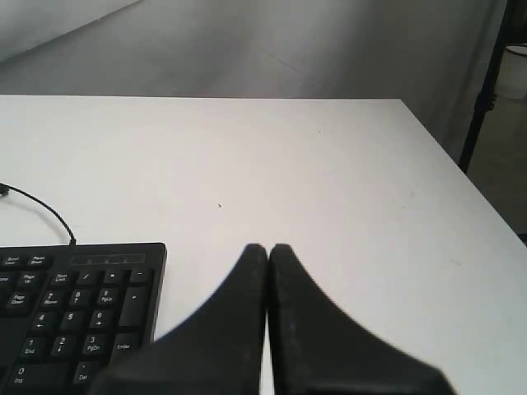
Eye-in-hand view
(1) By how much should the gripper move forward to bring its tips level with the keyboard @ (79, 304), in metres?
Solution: Roughly 0.143 metres.
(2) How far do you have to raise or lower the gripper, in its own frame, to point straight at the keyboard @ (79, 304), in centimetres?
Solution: Down by 11.1 centimetres.
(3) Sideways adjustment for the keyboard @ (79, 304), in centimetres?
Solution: Left by 13.0 centimetres.
